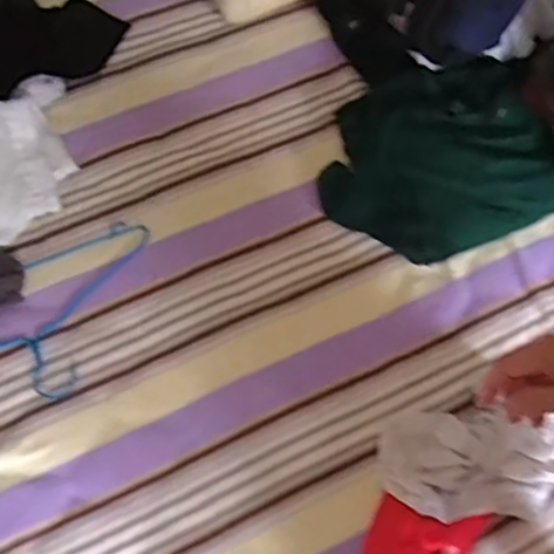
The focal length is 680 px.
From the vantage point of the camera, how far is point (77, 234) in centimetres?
103.6

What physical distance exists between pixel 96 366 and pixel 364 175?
470 mm

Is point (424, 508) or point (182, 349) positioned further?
point (182, 349)

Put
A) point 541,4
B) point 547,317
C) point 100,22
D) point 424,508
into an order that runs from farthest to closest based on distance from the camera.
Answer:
1. point 100,22
2. point 541,4
3. point 547,317
4. point 424,508

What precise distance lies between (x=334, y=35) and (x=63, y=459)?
80.1cm

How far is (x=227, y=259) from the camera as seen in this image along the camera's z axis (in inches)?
40.01

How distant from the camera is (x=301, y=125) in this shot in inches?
43.30

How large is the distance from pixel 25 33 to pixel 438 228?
0.75 meters

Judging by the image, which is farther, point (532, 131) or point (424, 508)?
point (532, 131)

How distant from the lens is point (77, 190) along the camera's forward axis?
1062 millimetres

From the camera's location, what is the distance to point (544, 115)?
0.98 m

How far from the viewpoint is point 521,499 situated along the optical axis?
2.760ft

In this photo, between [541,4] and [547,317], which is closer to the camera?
[547,317]

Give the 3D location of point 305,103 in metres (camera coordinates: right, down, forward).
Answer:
(0.047, -0.282, 1.114)

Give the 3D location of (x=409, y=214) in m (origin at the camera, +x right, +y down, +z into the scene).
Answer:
(0.196, -0.092, 0.997)

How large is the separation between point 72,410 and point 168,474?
15.4 cm

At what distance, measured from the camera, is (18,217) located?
40.57 inches

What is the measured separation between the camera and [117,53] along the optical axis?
47.28 inches

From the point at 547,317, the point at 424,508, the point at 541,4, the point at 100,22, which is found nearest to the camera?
the point at 424,508

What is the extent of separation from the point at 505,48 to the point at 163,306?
0.66 meters

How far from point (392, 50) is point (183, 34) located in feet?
1.22

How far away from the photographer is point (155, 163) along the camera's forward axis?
1100mm

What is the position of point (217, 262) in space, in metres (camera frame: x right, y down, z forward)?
(-0.087, -0.021, 1.013)
